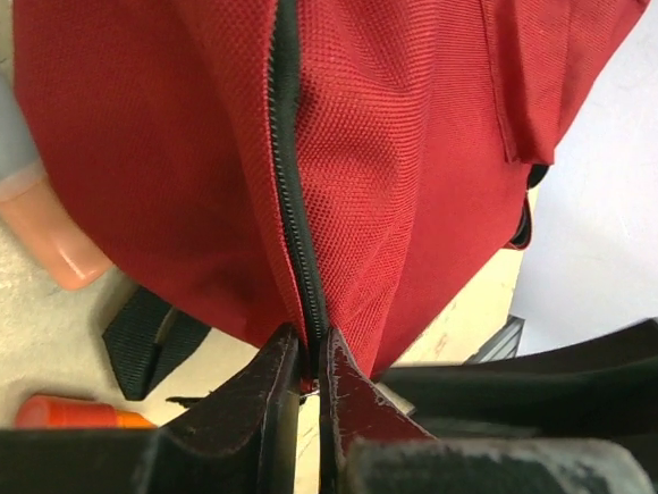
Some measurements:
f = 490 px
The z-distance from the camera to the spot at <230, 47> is 8.8 centimetres.
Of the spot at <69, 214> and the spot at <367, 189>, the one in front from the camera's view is the spot at <367, 189>.
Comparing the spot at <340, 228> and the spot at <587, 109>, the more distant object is the spot at <587, 109>.
